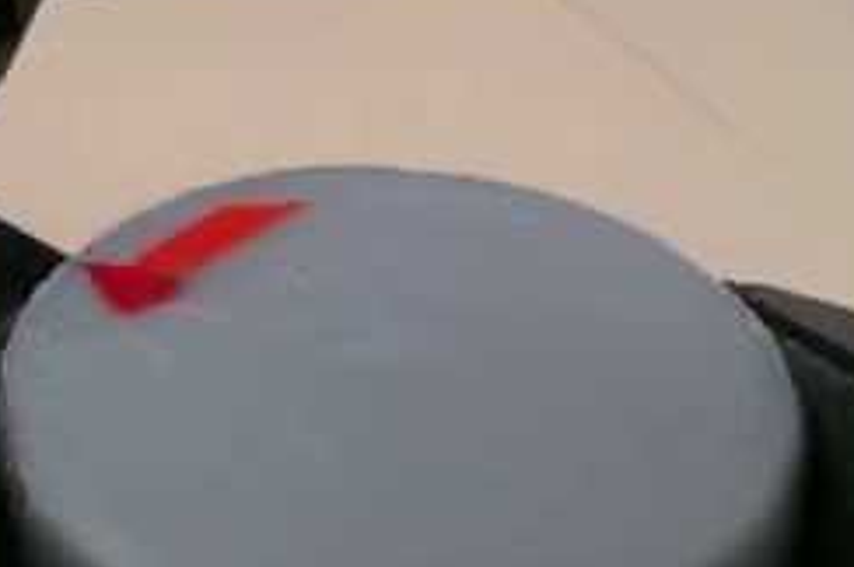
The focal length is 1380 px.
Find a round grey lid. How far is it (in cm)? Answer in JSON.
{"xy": [432, 484], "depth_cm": 7.8}
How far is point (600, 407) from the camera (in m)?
0.082
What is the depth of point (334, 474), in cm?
7.8
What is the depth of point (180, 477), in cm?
7.8
